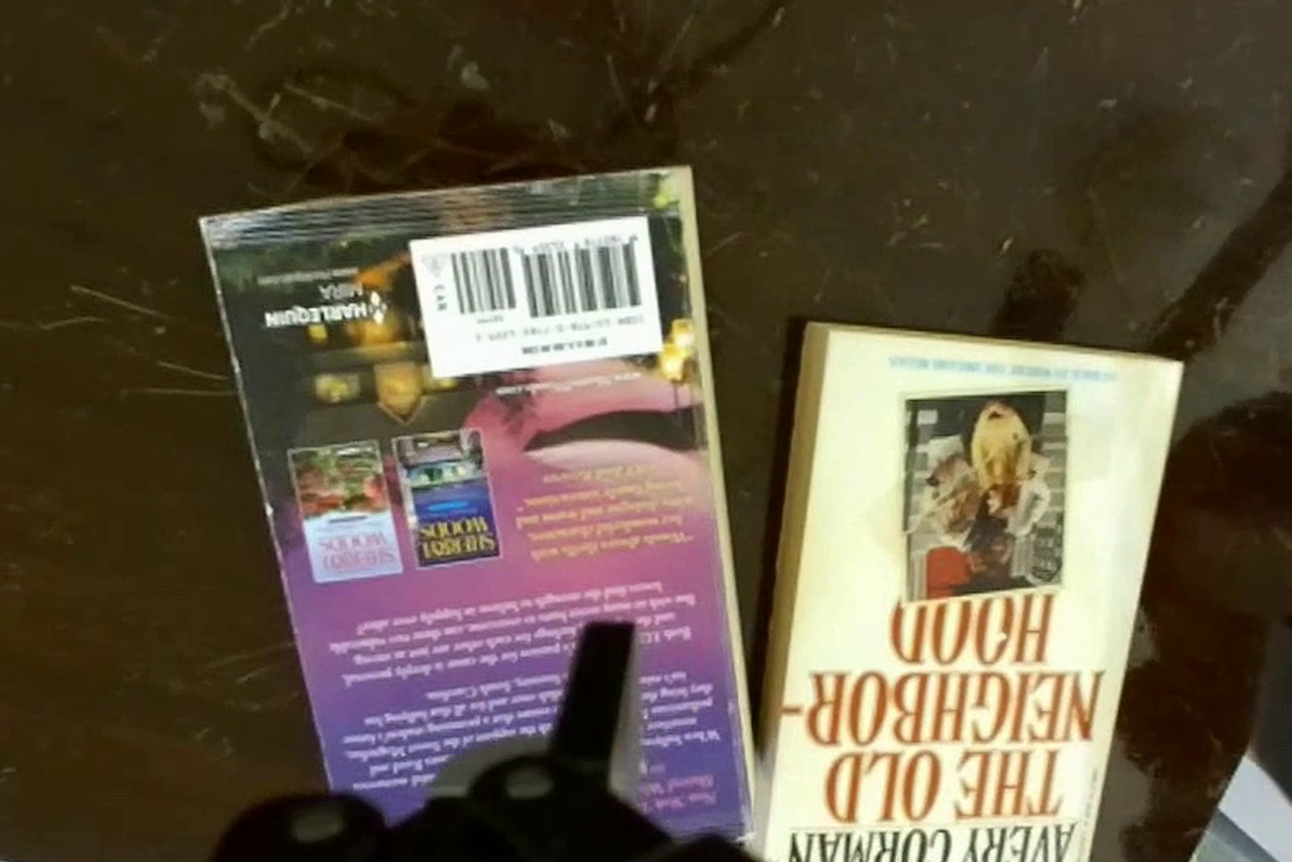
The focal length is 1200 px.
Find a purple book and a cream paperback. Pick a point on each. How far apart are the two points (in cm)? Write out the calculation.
Purple book: at (495, 572), depth: about 29.4 cm
Cream paperback: at (939, 618), depth: about 33.1 cm
Offset in the image plane: about 11.6 cm
Depth offset = 33.1 - 29.4 = 3.7 cm
Straight-line distance = sqrt(offset in the image plane^2 + depth offset^2) = sqrt(11.6^2 + 3.7^2) = 12.2 cm
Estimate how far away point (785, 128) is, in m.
0.304
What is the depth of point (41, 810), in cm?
30.9
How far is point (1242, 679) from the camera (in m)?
0.382
